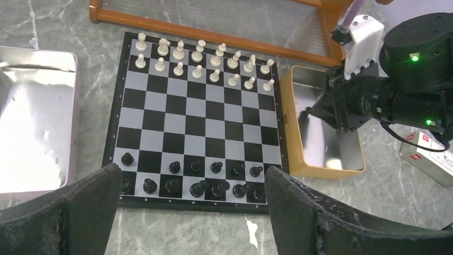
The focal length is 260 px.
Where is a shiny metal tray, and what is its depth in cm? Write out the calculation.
Position in the image: (14, 150)
Endpoints: (9, 193), (20, 48)
Apparent span = √((20 − 9)² + (193 − 48)²) = 145 px
Real span ≈ 19.1 cm
Depth = focal length × real span / apparent span = 260 × 19.1 / 145 = 34.2 cm
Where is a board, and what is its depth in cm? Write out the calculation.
Position in the image: (186, 119)
Endpoints: (110, 116), (285, 145)
Apparent span = √((285 − 110)² + (145 − 116)²) = 177 px
Real span ≈ 27.7 cm
Depth = focal length × real span / apparent span = 260 × 27.7 / 177 = 40.7 cm
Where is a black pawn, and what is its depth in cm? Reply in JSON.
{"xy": [127, 159], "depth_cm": 34.7}
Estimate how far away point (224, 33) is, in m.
0.515
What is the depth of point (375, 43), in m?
0.340
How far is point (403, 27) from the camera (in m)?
0.277
